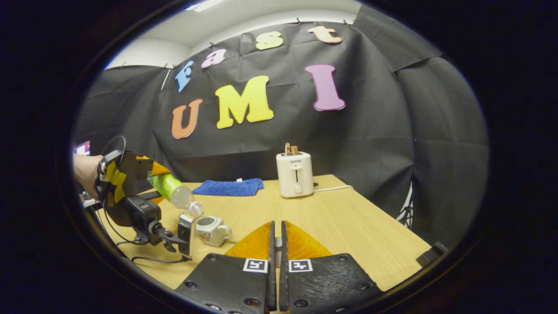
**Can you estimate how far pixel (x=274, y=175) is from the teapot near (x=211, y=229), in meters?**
Estimated: 0.571m.

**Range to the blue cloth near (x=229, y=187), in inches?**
About 26.1in.

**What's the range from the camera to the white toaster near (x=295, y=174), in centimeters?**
Roughly 48.4cm.

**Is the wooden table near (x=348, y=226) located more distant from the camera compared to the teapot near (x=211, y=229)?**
Yes

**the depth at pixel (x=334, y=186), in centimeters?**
About 57.8cm from the camera.

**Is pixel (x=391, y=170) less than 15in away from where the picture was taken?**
No

